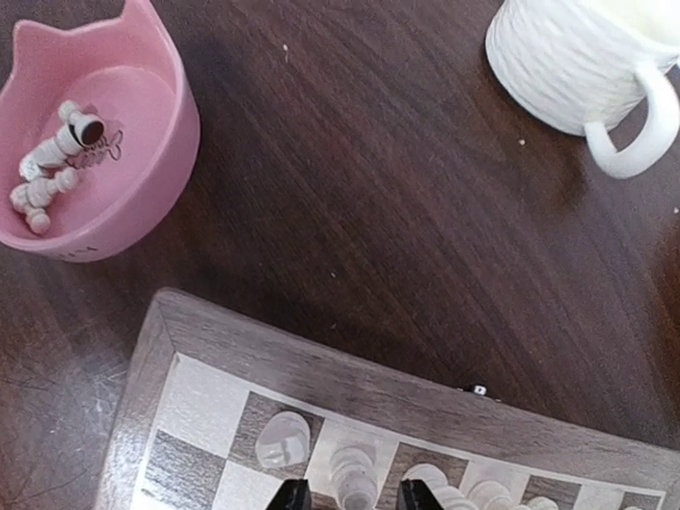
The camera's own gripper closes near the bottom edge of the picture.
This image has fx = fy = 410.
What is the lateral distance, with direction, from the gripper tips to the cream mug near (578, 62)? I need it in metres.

Just about 0.109 metres to the right.

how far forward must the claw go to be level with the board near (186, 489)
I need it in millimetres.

32 millimetres.

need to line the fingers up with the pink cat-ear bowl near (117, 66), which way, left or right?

That's left.

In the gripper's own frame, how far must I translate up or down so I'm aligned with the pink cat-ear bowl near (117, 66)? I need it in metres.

It's 0.127 metres up.

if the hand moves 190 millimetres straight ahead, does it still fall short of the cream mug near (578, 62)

No

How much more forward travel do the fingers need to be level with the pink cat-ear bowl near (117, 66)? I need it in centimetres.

About 15.6 centimetres.

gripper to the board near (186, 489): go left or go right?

Looks like left.

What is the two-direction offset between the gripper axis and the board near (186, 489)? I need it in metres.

Shift 0.066 metres to the left and 0.045 metres down.

